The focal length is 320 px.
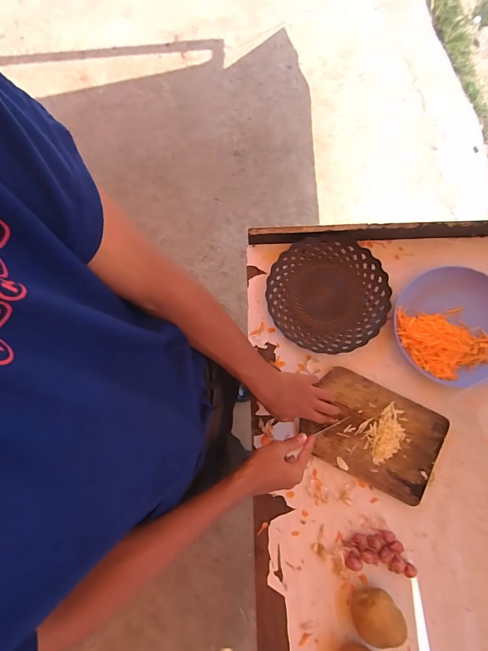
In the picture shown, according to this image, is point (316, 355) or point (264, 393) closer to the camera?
point (264, 393)

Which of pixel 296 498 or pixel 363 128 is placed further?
pixel 363 128

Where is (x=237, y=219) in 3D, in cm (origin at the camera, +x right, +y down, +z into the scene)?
(-3.1, -49.6, 151.4)

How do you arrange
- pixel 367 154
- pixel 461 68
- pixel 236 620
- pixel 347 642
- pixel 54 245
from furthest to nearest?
pixel 461 68, pixel 367 154, pixel 236 620, pixel 347 642, pixel 54 245

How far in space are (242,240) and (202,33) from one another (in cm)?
124.2

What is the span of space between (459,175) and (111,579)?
1917mm

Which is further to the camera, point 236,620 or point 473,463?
point 236,620

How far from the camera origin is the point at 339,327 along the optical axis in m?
0.636

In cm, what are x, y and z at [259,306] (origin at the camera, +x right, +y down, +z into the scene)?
(3.2, -3.7, 65.5)

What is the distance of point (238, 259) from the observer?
1478 millimetres

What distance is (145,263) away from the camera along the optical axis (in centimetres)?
27.9

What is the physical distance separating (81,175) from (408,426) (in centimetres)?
61.4

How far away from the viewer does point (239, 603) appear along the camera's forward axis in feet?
3.867

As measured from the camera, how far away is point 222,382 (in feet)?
1.521

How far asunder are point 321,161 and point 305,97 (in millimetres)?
353

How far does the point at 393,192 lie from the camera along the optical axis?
1.529m

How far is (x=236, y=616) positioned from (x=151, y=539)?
1.143 metres

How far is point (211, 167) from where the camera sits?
1570mm

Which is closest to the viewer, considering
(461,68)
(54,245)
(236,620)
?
(54,245)

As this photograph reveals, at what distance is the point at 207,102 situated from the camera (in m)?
1.656

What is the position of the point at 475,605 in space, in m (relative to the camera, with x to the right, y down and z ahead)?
(0.382, 0.462, 0.537)

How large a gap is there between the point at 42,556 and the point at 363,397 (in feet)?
1.703

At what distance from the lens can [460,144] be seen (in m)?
1.586
